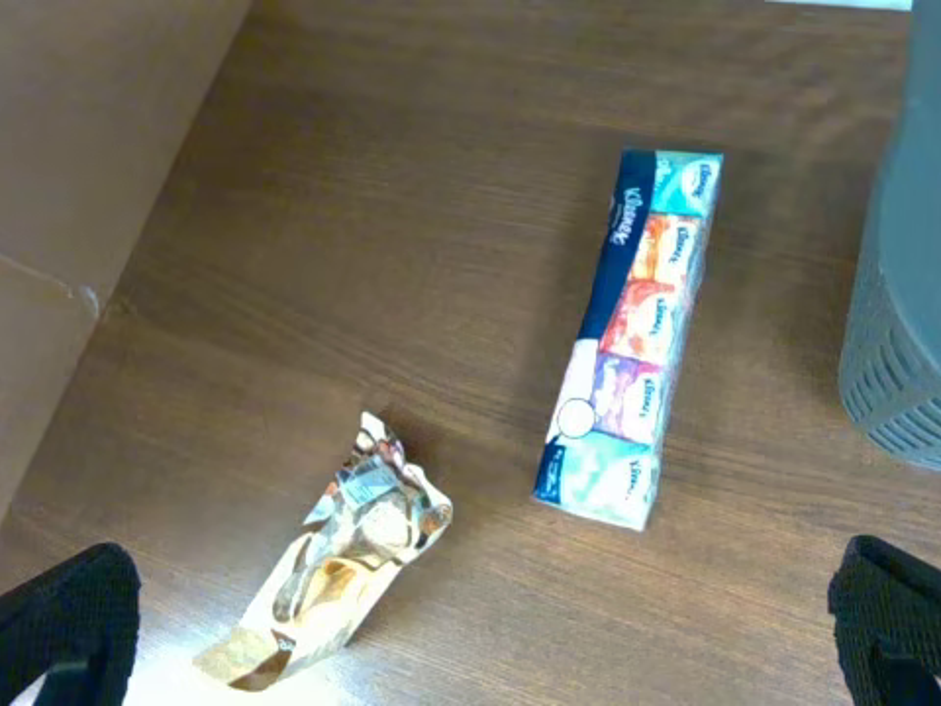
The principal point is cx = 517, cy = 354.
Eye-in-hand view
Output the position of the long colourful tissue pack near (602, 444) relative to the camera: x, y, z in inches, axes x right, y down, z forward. (2.2, 2.3, 16.2)
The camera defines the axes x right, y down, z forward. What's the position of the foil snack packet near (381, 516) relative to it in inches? (-3.7, 4.4, 17.4)
